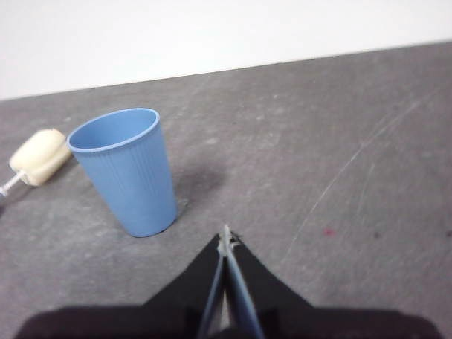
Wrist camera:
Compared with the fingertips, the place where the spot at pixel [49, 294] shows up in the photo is lower.
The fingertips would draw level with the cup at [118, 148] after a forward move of 138 millimetres.
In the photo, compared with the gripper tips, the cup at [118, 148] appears higher.
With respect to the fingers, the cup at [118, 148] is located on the left.
